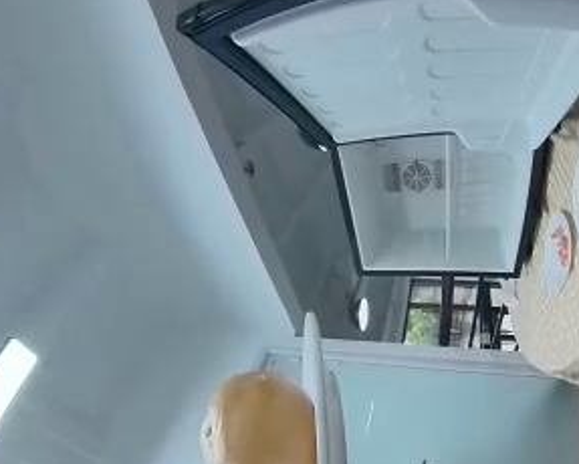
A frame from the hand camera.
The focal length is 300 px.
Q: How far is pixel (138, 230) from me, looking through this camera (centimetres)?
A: 244.6 centimetres
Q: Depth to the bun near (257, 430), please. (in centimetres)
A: 10.8 centimetres
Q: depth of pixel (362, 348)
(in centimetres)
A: 206.8 centimetres
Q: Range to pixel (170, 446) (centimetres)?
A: 188.9 centimetres
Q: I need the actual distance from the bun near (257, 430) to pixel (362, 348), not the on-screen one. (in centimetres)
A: 216.8 centimetres
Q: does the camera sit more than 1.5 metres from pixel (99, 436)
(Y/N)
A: Y
